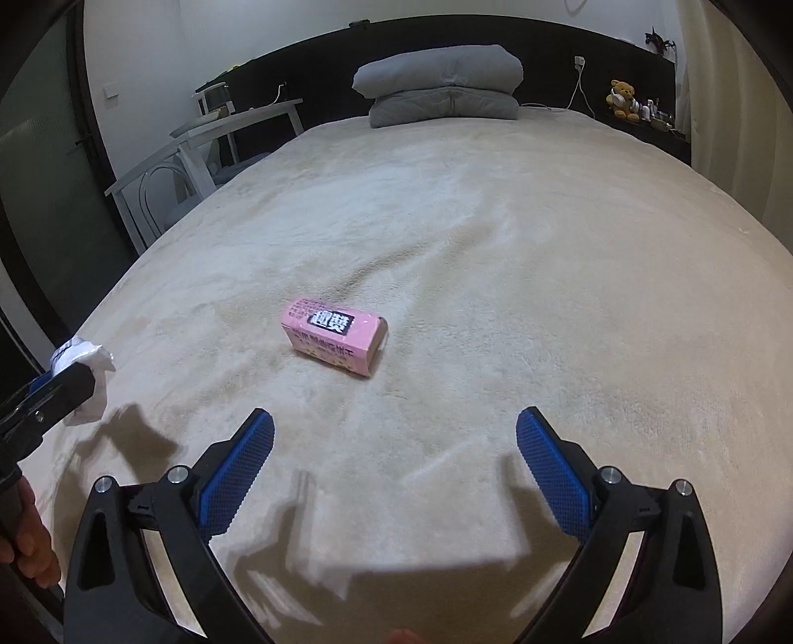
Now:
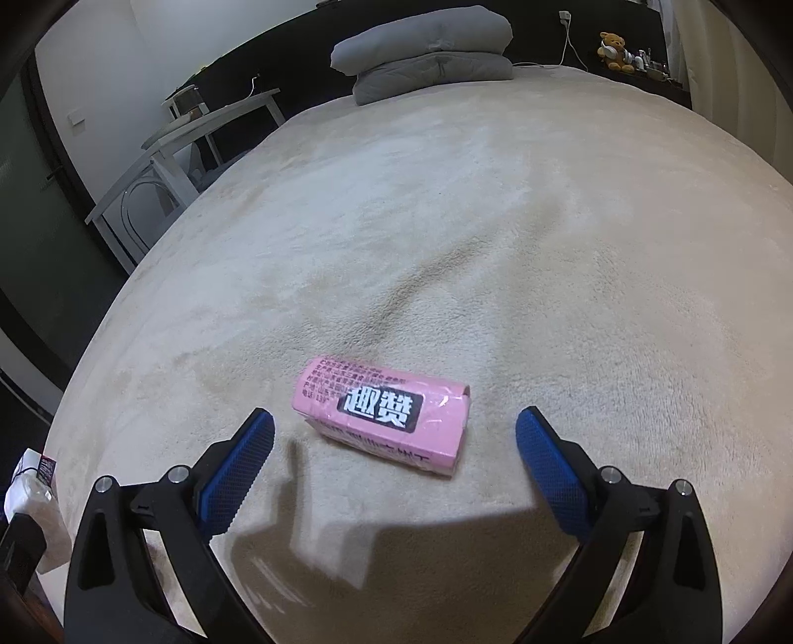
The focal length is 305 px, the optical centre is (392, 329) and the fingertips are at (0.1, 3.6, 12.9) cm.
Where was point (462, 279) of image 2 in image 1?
[401, 267]
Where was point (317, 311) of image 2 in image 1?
[306, 278]
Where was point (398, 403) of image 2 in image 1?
[340, 320]
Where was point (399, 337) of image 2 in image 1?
[355, 299]
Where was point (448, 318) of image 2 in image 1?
[387, 289]
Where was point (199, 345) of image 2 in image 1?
[216, 298]
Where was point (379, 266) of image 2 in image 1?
[352, 257]
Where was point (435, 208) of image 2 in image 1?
[402, 223]
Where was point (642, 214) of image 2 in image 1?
[561, 237]
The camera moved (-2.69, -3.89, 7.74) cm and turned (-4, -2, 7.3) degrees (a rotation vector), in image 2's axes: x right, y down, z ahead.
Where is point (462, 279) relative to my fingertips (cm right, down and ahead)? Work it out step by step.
Same point in image 1: (401, 267)
Lens distortion: small
With the camera's turn undone = (401, 267) rotated by (4, 2, -7.3) degrees = (402, 243)
Disparity in x = 402 - 462 = -60 px
Pixels from centre = 402 - 392 = 10 px
Depth = (focal length * move right - pixels from centre * move ahead) / disparity = (305 * (-2.69) - 10 * 7.74) / (-60) = (-820.45 - 77.4) / (-60) = -897.85 / (-60) = 15.0 cm
Right of the camera = (x - centre x) * depth / focal length = (462 - 392) * 15.0 / 305 = 3.4 cm
Down from the camera = (y - centre y) * depth / focal length = (279 - 329) * 15.0 / 305 = -2.5 cm
From the fingertips = (right, down, depth) - fingertips = (3.4, -2.5, 15.0) - (0.1, 3.6, 12.9) = (3.3, -6.1, 2.1) cm
Between the fingers? no
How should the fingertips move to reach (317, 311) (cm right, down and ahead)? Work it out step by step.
Same point in image 1: (306, 278)
Lens distortion: small
With the camera's turn undone = (306, 278) rotated by (4, 2, -7.3) degrees = (309, 267)
Disparity in y = 267 - 311 = -44 px
Pixels from centre = 267 - 329 = -62 px
Depth = (focal length * move down - pixels from centre * move ahead) / disparity = (305 * (-3.89) - (-62) * 7.74) / (-44) = (-1186.45 - (-479.88)) / (-44) = -706.57 / (-44) = 16.1 cm
Right of the camera = (x - centre x) * depth / focal length = (317 - 392) * 16.1 / 305 = -4.0 cm
Down from the camera = (y - centre y) * depth / focal length = (311 - 329) * 16.1 / 305 = -1.0 cm
From the fingertips = (right, down, depth) - fingertips = (-4.0, -1.0, 16.1) - (0.1, 3.6, 12.9) = (-4.1, -4.6, 3.2) cm
Between the fingers? no
